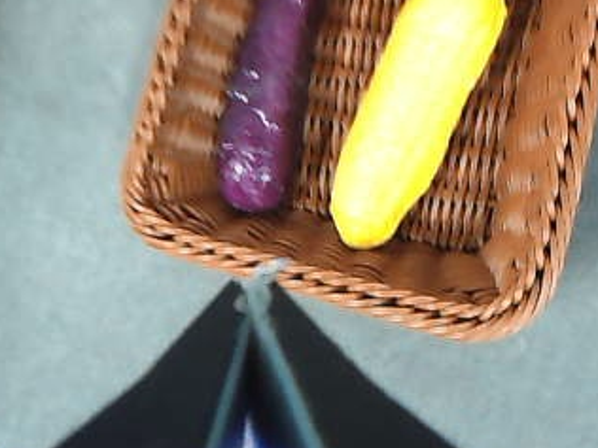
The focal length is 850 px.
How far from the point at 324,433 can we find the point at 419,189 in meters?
0.295

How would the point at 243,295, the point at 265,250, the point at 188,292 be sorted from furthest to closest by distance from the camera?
the point at 188,292 > the point at 265,250 > the point at 243,295

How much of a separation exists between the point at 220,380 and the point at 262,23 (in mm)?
312

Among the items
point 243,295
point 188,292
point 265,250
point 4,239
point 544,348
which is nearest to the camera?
point 243,295

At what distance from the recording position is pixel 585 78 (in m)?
0.339

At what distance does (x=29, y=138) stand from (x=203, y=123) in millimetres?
125

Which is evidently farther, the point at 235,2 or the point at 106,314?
the point at 106,314

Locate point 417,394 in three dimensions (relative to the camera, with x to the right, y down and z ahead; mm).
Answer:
(54, 78, 406)

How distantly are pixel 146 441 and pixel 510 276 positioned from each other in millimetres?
277

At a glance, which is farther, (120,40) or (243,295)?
(120,40)

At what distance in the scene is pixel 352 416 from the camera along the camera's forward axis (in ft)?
0.297

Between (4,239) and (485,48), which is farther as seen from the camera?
(4,239)

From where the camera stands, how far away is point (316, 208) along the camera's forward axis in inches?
16.39

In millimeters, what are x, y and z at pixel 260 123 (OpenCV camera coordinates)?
(-17, -45, 381)

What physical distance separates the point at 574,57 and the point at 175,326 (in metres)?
0.231

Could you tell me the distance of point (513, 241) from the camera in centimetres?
35.4

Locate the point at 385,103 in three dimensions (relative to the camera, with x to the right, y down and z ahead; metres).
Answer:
(0.038, -0.053, 0.369)

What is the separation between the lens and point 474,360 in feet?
1.316

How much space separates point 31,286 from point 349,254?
188mm

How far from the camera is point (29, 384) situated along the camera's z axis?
45.7cm

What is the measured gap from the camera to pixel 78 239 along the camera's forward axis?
1.504 ft

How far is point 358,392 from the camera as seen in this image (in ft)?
0.315

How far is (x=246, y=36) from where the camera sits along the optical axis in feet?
1.287
